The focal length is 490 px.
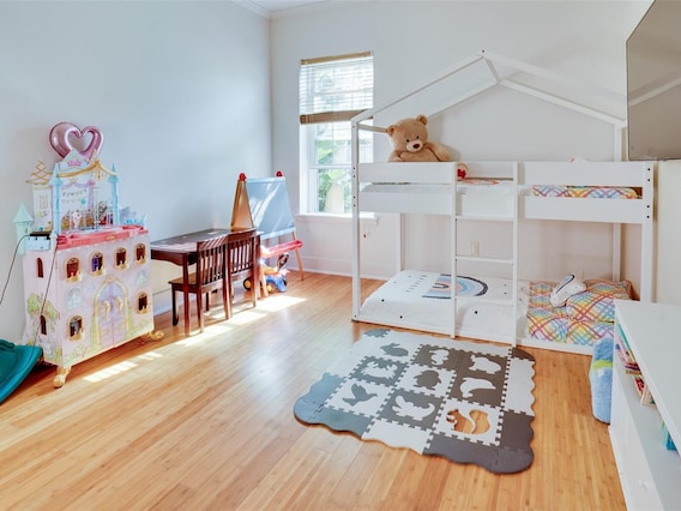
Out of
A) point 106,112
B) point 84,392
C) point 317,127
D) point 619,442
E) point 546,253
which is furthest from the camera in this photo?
point 317,127

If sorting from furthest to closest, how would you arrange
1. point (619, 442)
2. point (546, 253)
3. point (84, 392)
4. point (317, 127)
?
point (317, 127), point (546, 253), point (84, 392), point (619, 442)

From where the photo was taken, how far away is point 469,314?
10.8ft

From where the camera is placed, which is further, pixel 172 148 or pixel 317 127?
pixel 317 127

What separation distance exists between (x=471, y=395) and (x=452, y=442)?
0.43 m

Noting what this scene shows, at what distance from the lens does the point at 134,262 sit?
3.11 metres

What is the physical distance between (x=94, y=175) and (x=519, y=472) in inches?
108

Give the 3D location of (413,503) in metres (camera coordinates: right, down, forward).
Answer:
(0.25, 0.86, 1.69)

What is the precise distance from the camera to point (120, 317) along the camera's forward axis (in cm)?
303

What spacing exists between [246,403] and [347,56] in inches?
139

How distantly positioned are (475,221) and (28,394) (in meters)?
3.45

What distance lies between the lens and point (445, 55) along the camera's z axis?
169 inches

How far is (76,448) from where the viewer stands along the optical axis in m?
2.07

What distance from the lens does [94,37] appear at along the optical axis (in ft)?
10.7

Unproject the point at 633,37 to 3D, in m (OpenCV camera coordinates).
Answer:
(1.40, -1.04, 2.30)

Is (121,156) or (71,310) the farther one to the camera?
(121,156)

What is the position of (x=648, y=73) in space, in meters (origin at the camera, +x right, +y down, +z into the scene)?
(1.31, -0.77, 2.05)

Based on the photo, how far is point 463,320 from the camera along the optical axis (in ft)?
10.7

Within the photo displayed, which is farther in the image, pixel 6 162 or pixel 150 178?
pixel 150 178

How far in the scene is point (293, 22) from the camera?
16.3ft

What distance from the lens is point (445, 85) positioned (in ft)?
14.0

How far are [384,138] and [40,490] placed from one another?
3716 millimetres

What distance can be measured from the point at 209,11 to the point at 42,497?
3851 millimetres
